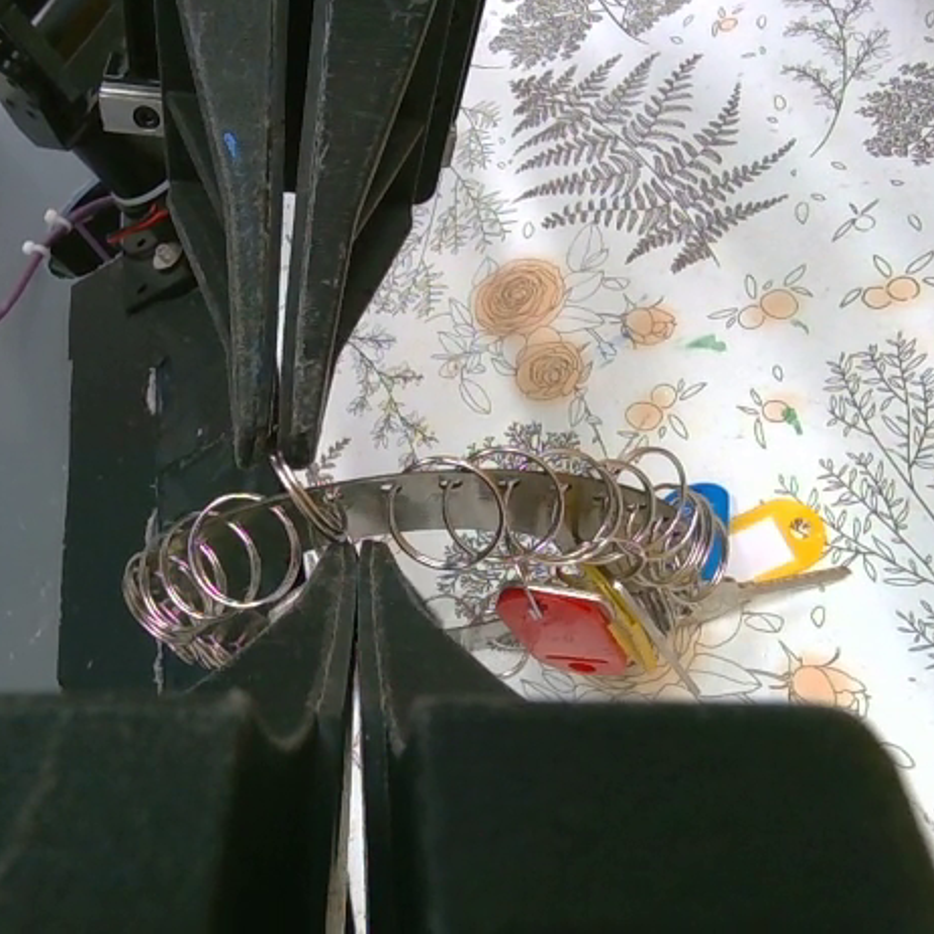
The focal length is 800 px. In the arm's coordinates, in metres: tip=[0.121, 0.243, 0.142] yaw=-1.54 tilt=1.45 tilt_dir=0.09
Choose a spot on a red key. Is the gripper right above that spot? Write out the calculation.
Red key: at (571, 635)
Spot straight below the gripper: (541, 718)
Offset right in the picture ≈ 0.018 m
Offset up in the picture ≈ 0.013 m
Picture right, in the arm's axes = (cos(yaw), sin(yaw)) = (cos(-1.54), sin(-1.54)) = (0.031, -1.000)
Picture up, in the arm's axes = (-sin(yaw), cos(yaw)) = (1.000, 0.031)
Move = offset right × picture right + offset up × picture up = 0.018 × (0.031, -1.000) + 0.013 × (1.000, 0.031) = (0.014, -0.018) m
New position = tip + move = (0.121, 0.243) + (0.014, -0.018) = (0.135, 0.225) m
Distance to move = √(0.014² + (-0.018)²) = 0.023 m
Lined up (within 0.02 m)? 0.023 ≥ 0.02, so no
